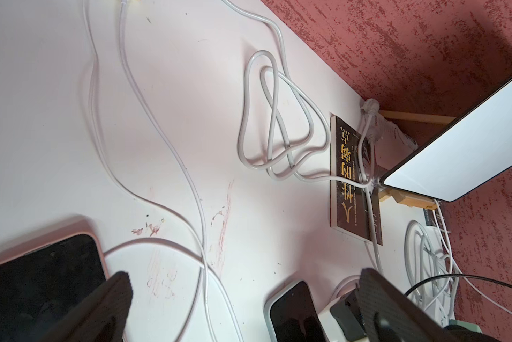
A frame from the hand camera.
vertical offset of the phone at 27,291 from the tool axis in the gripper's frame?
Down by 7.0 centimeters
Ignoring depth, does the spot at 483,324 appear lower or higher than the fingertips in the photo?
Lower
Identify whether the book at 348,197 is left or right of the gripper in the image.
Right
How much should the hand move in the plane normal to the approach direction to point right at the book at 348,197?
Right by 18.8 centimeters and down by 17.9 centimeters
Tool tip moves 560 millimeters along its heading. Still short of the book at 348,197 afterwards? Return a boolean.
False
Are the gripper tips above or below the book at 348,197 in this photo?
Below
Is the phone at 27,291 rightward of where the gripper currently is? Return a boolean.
False
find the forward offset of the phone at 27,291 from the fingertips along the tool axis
4.2 centimeters
